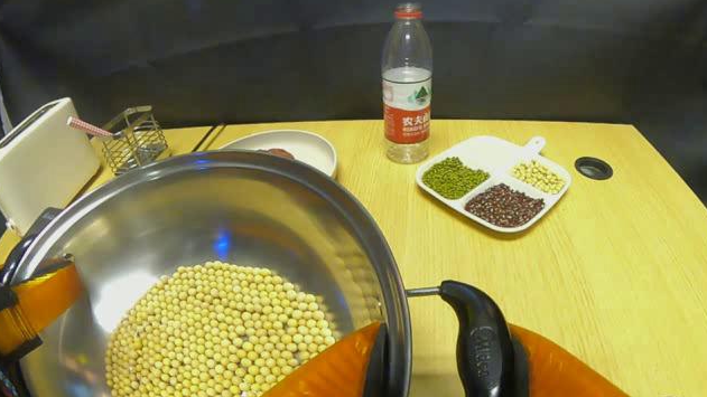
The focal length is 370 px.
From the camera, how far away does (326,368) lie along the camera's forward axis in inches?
4.14

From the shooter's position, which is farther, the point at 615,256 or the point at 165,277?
the point at 615,256

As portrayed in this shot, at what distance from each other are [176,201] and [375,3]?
0.416 m

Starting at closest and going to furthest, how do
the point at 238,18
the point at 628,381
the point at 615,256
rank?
the point at 628,381, the point at 615,256, the point at 238,18

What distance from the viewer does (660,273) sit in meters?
0.250

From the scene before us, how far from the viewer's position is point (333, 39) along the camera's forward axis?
0.505 m

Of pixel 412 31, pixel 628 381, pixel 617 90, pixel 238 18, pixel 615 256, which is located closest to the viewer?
pixel 628 381

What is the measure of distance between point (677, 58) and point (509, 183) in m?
0.408

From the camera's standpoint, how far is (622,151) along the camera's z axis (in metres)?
0.419

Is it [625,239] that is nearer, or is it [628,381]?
[628,381]

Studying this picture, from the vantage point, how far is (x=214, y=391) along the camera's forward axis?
170 millimetres

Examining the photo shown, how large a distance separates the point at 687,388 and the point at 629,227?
0.721ft

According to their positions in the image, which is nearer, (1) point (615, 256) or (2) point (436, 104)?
(1) point (615, 256)

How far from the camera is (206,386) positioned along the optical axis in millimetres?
172

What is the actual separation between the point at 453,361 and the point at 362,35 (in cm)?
49.5

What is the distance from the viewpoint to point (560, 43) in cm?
42.0

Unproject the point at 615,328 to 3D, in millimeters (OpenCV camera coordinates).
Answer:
(212, 131, 224)

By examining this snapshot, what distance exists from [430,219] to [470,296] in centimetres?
25.1

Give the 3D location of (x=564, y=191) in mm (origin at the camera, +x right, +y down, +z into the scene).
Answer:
(234, -7, 352)

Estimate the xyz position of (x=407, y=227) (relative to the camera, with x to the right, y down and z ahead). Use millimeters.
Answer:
(56, 35, 374)

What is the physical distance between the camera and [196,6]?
0.496 metres

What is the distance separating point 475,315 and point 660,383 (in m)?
0.227

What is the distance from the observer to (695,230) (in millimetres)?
273
